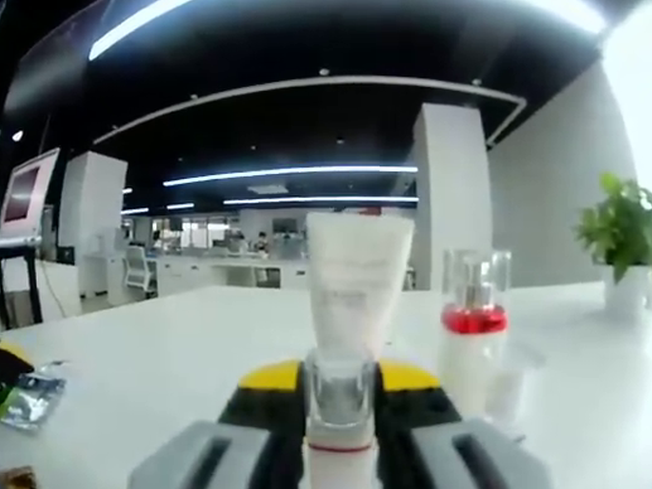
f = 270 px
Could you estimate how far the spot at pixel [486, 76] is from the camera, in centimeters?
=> 198.0 cm.
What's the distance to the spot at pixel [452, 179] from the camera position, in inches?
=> 97.1 in.
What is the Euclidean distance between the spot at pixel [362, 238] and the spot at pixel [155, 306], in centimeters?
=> 71.1 cm.
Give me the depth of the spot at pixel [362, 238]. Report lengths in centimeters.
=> 14.1 cm.
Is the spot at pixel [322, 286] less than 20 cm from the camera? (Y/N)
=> Y.
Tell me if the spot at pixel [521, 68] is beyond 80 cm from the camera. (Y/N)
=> Y.
